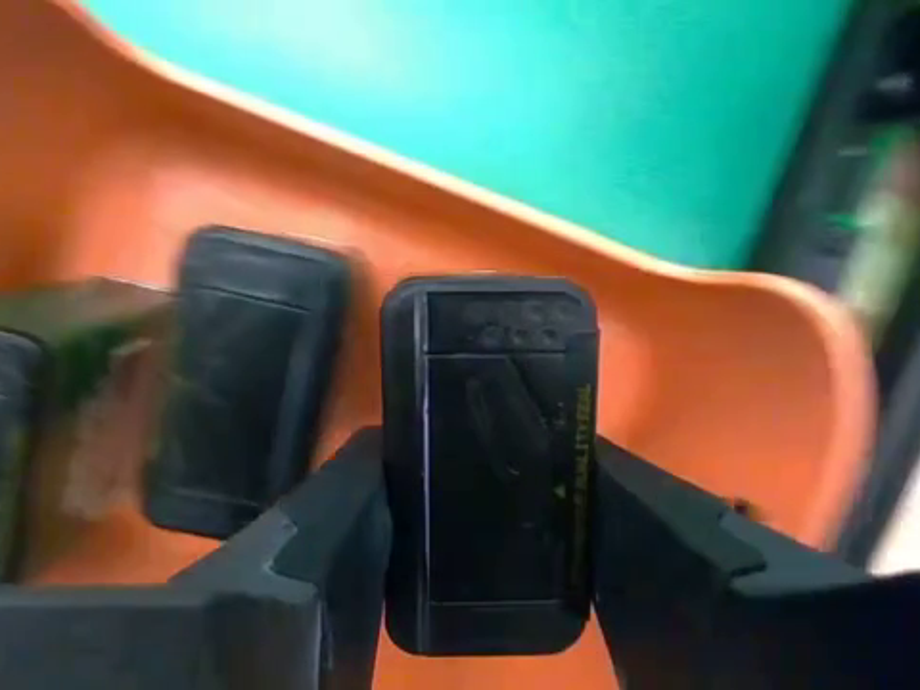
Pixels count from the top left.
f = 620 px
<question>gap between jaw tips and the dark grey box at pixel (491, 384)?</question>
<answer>26 millimetres</answer>
